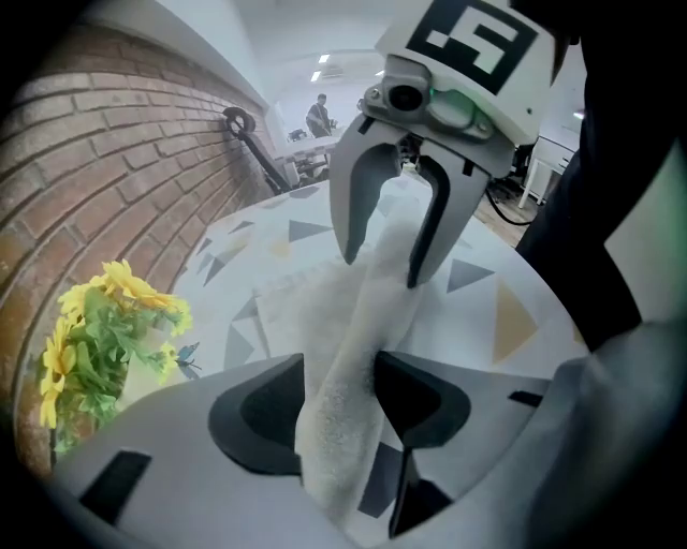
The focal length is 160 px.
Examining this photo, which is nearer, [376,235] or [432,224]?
[432,224]

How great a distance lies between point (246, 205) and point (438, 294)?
0.904 meters

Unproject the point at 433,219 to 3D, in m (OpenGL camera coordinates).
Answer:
(0.062, 0.037, -0.095)

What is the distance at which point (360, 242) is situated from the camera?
132 mm

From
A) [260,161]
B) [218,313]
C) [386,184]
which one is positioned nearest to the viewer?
[218,313]

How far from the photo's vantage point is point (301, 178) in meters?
1.136

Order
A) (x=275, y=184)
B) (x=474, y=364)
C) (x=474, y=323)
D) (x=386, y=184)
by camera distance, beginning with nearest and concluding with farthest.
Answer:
(x=474, y=364) → (x=474, y=323) → (x=386, y=184) → (x=275, y=184)

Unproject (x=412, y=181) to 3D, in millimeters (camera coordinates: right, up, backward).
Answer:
(186, 234, -351)

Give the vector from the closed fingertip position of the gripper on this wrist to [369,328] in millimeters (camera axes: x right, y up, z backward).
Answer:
(16, 12, -10)

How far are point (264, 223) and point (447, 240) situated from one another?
352mm

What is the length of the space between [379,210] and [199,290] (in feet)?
1.185

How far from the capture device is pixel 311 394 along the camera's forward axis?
0.118 meters

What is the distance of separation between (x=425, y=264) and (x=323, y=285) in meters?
0.120

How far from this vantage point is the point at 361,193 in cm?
11.7

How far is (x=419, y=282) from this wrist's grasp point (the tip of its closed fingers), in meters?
0.072

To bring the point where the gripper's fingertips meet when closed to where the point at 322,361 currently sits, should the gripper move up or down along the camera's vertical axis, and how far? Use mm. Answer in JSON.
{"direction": "down", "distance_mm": 27}

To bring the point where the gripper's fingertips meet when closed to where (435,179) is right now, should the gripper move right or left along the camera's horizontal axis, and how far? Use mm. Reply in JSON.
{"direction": "right", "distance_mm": 56}

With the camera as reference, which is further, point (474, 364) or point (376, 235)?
point (376, 235)

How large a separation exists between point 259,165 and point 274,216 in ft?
3.424

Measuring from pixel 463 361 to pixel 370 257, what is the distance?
6.07 inches

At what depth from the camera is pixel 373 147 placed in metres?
0.091

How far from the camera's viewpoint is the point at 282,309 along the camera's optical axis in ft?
0.599

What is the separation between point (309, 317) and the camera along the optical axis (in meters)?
0.169

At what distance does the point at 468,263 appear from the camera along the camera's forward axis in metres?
0.172

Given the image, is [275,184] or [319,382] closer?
[319,382]

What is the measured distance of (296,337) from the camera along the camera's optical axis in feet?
0.515

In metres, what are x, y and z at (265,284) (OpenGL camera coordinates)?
(-0.102, -0.014, -0.214)
